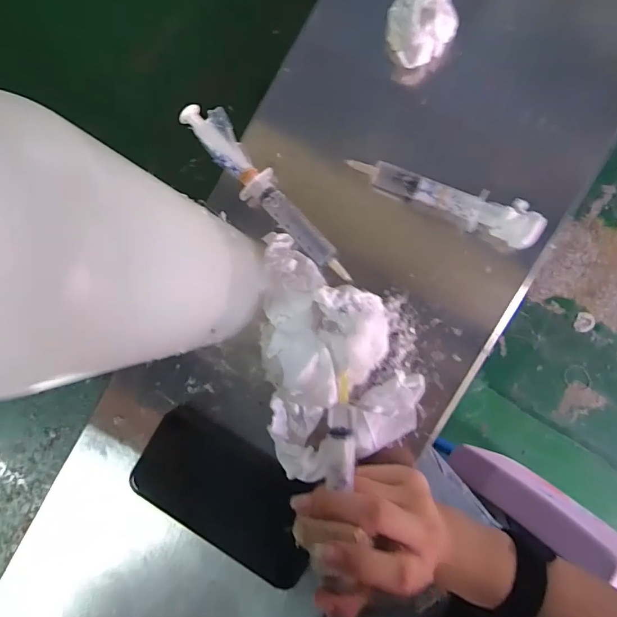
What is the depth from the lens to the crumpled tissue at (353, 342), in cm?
29.6
